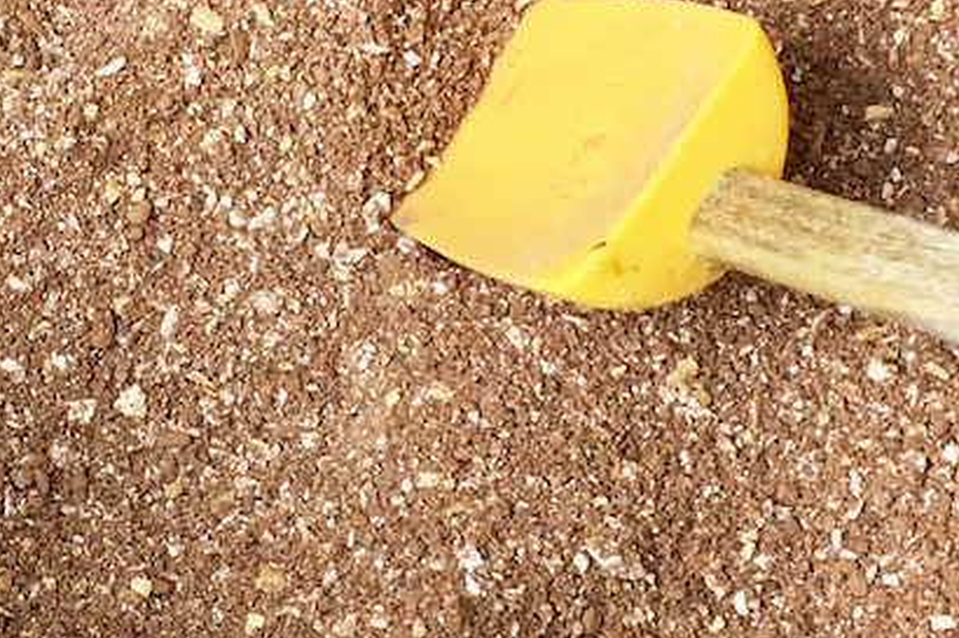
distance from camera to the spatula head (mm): 451
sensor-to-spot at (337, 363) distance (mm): 477
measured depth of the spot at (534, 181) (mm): 457
